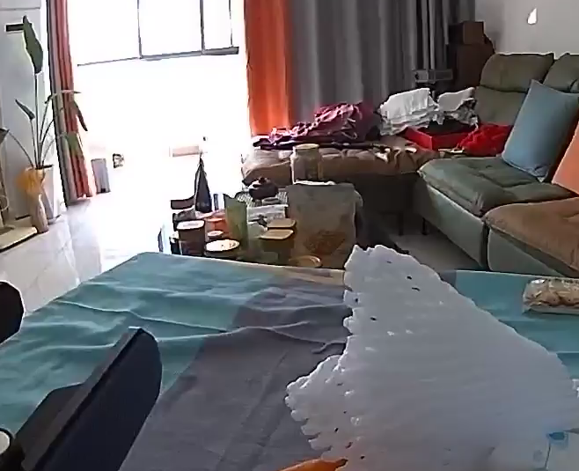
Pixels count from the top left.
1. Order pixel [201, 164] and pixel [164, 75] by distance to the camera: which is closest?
Pixel [201, 164]
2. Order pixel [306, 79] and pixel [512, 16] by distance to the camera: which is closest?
Pixel [512, 16]
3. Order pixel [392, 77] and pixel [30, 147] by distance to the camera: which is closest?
Pixel [30, 147]
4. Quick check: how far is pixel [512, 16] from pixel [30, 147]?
3.29 m
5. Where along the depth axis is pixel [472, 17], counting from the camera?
3.66 m
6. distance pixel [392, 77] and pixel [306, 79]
0.64 m
